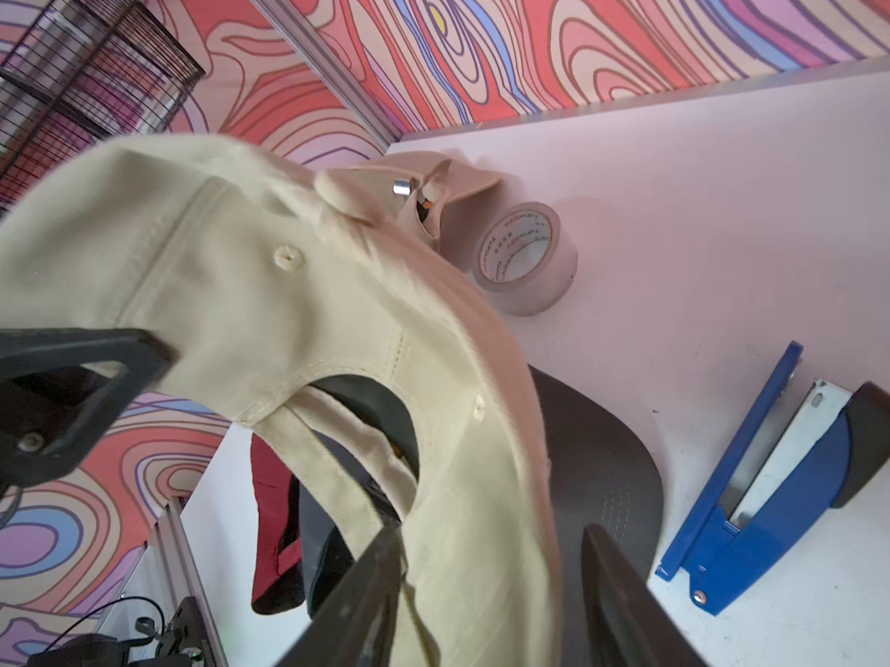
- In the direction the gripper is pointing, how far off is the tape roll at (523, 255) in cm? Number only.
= 35.2
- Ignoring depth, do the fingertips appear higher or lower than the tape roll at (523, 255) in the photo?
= lower
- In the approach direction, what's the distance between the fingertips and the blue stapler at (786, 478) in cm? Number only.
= 9.0
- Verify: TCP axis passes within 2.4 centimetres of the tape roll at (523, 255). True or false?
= false
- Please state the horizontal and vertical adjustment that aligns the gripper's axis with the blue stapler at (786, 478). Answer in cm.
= right 16.1, down 7.1
